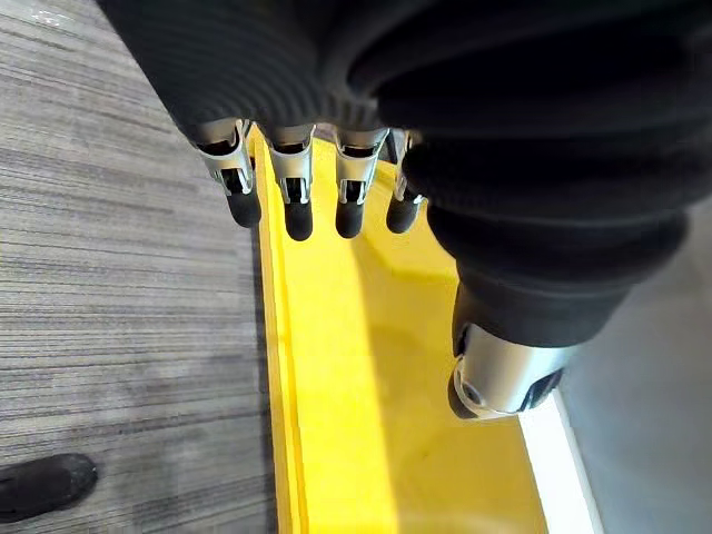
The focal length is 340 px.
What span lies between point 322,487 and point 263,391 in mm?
238

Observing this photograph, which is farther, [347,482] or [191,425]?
[191,425]

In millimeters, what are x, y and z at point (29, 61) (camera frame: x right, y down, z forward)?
(-582, -376, 569)

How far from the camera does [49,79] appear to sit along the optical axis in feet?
1.898

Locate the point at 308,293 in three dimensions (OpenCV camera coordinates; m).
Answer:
(-0.078, 0.021, 0.466)

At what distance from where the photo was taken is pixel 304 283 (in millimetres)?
468

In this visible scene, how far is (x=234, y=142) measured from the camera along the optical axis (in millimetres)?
110

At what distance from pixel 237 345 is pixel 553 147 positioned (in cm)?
60.4

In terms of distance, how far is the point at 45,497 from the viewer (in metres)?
0.411

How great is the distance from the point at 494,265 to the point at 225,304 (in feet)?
1.929

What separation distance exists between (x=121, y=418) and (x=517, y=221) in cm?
59.3

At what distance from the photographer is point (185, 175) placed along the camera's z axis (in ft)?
2.117

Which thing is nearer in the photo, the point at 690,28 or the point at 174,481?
the point at 690,28

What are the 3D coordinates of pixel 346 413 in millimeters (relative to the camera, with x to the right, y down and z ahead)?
(-24, 175, 436)

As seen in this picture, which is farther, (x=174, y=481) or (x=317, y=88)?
(x=174, y=481)

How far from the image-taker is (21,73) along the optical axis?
55.8 centimetres

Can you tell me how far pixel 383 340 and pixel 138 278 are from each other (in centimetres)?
40.8

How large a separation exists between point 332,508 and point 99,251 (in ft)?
1.673

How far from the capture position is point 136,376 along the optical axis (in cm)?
50.2

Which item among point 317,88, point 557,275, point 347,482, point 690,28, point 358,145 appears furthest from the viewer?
point 347,482

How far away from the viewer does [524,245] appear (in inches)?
3.23

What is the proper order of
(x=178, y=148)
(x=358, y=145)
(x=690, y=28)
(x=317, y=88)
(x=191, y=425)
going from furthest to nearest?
(x=178, y=148) → (x=191, y=425) → (x=358, y=145) → (x=317, y=88) → (x=690, y=28)

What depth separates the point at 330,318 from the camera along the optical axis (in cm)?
46.9
